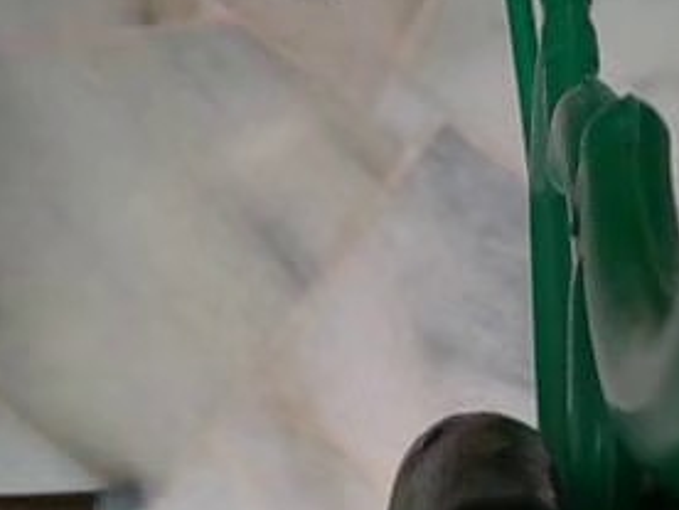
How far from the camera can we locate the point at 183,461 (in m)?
0.720

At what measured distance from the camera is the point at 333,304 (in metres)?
0.673

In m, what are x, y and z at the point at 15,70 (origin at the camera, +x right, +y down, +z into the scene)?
(-0.225, -0.128, 0.776)

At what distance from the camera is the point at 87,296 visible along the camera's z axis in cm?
75.4

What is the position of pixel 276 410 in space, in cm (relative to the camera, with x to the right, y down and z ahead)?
(-4.2, 10.7, 69.1)

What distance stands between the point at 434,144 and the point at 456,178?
0.026m

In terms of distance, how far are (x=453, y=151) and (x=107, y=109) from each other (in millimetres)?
249

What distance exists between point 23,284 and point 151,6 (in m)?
0.227

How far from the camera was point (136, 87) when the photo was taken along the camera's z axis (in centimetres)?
72.1

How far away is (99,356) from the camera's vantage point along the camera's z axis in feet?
2.456

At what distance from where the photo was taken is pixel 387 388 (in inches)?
26.06

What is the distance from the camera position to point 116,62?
727mm

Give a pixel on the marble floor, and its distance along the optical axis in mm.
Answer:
[84, 230], 753 mm

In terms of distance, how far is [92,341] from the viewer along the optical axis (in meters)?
0.752

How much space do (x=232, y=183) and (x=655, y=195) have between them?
0.618m
